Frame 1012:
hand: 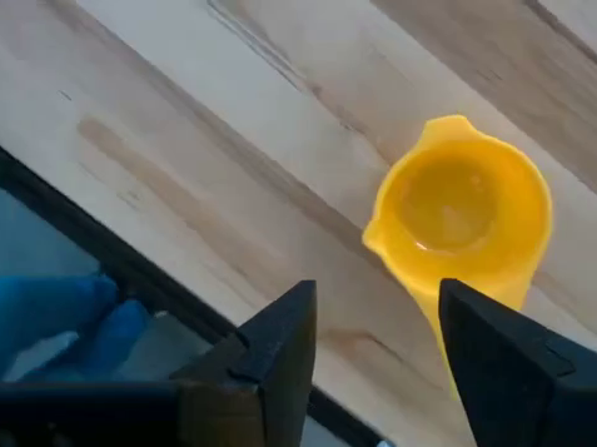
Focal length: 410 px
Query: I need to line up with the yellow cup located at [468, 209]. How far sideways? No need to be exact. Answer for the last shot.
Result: 51 millimetres right
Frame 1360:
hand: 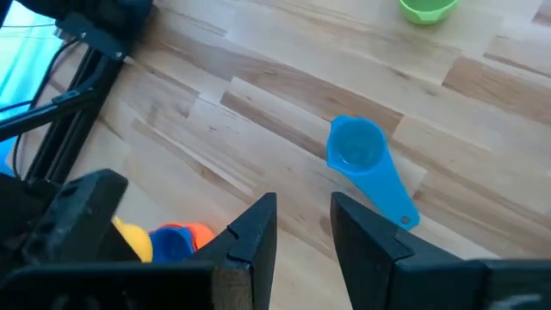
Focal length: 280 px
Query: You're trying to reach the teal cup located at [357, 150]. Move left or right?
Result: right
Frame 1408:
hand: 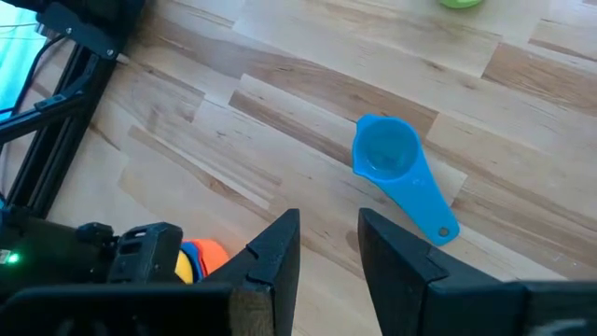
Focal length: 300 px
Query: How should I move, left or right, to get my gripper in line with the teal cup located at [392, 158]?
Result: right
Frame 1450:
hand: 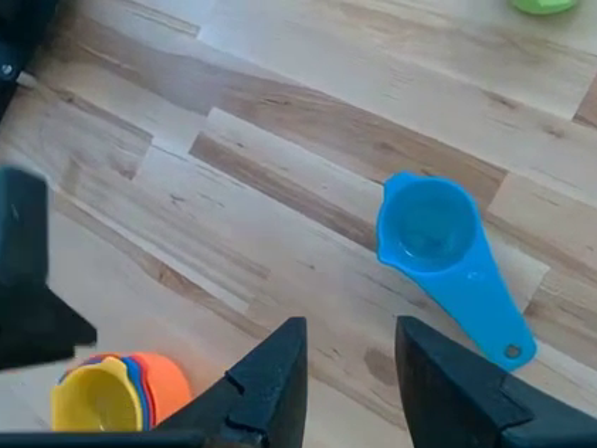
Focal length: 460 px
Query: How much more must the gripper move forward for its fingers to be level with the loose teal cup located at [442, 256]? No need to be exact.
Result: ~180 millimetres
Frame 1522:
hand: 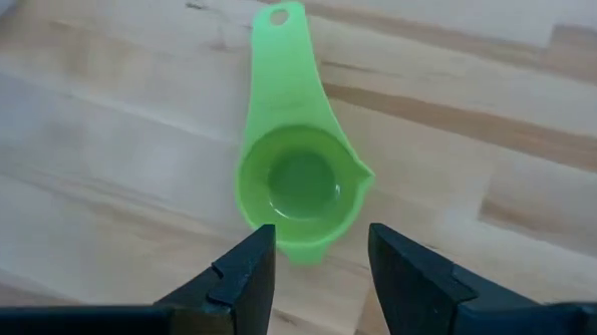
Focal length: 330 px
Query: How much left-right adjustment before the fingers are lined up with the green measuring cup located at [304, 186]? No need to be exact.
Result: 5 millimetres left
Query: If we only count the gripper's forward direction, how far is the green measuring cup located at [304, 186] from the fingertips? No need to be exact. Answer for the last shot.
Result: ~88 millimetres
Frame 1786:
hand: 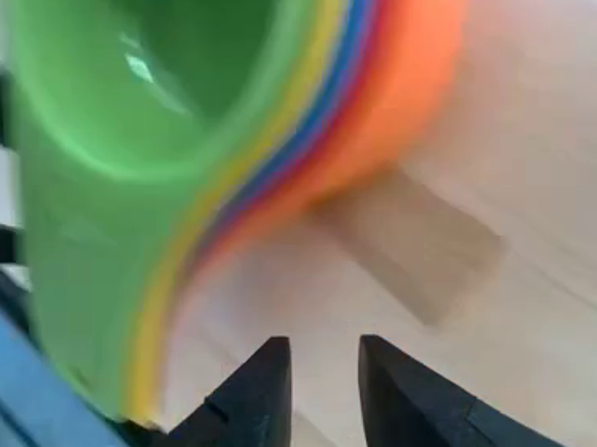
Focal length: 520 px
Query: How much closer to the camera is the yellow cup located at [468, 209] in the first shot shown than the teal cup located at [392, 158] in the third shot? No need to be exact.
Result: 96 millimetres
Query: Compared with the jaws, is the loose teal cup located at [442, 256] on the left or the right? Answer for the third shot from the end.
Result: right
